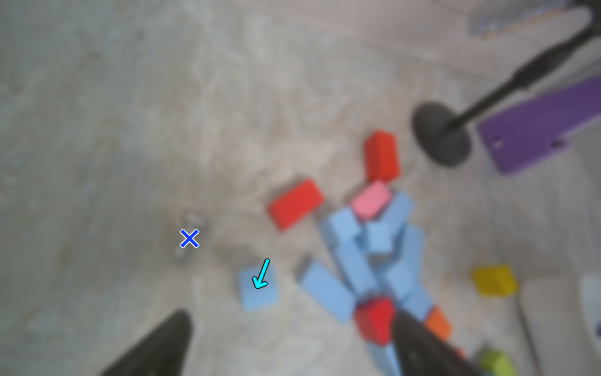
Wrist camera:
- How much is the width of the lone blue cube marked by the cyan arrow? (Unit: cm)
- about 3.0 centimetres
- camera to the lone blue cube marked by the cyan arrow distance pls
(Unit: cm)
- about 17.1 centimetres
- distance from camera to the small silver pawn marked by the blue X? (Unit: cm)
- about 18.5 centimetres
